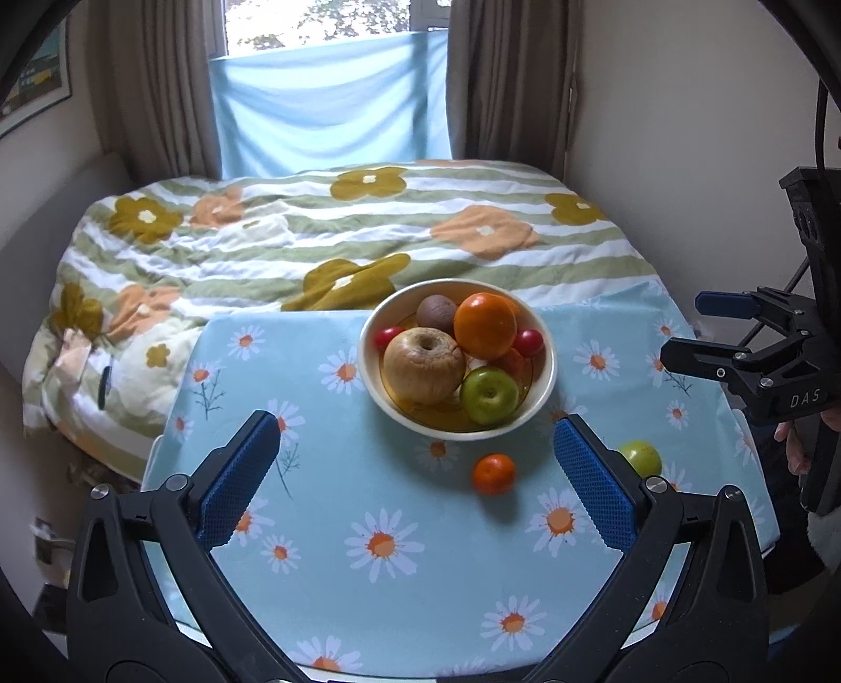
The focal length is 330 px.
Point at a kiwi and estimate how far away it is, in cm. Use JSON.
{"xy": [436, 311], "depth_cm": 33.7}
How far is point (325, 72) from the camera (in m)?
1.07
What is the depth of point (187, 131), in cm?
98.1
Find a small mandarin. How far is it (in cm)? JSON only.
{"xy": [494, 474], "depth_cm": 23.1}
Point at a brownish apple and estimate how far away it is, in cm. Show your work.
Position in the image: (423, 365)
Opposite edges: (383, 357), (464, 375)
Span in the image = √((464 - 383)² + (375 - 357)²) = 83 px
Physical span ≈ 7.1 cm
Distance = focal length · physical span / span in the image = 330 · 7.1 / 83 = 28.2 cm
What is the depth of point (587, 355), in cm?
34.4
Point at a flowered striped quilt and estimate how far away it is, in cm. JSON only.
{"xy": [315, 236], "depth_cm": 84.8}
